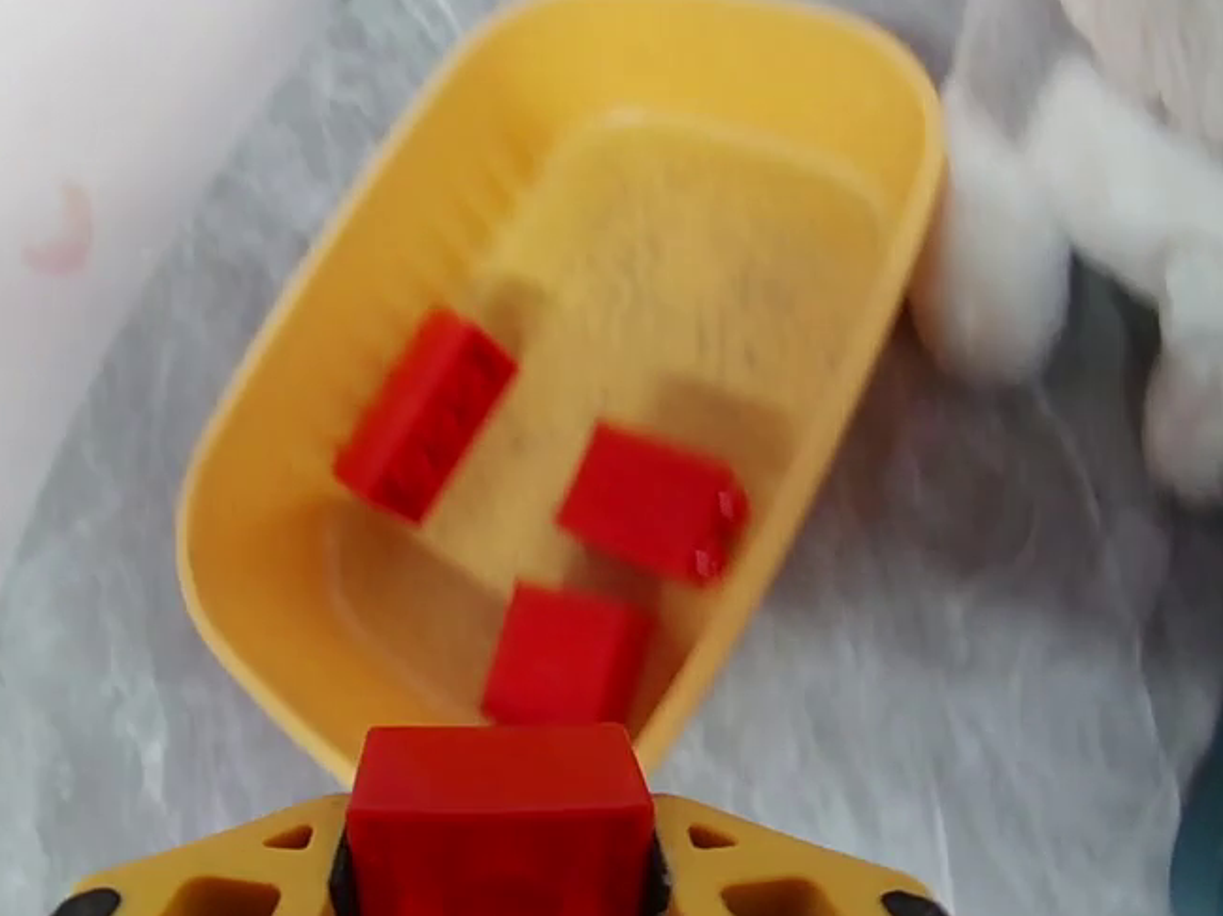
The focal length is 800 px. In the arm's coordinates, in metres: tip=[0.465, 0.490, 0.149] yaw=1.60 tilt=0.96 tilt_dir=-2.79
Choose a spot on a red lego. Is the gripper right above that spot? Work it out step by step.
Red lego: at (498, 811)
Going straight down, the gripper lands at: (510, 830)
Gap right in the picture ≈ 0.008 m
Gap up in the picture ≈ 0.005 m
Picture right, in the arm's axes = (cos(yaw), sin(yaw)) = (cos(1.60), sin(1.60)) = (-0.029, 1.000)
Picture up, in the arm's axes = (-sin(yaw), cos(yaw)) = (-1.000, -0.029)
Move = gap right · picture right + gap up · picture up = 0.008 · (-0.029, 1.000) + 0.005 · (-1.000, -0.029) = (-0.005, 0.008) m
Goal = tip + move = (0.465, 0.490) + (-0.005, 0.008) = (0.460, 0.498) m
Length of the move = √((-0.005)² + 0.008²) = 0.009 m
Lined up (within 0.02 m)? 0.009 < 0.02, so yes
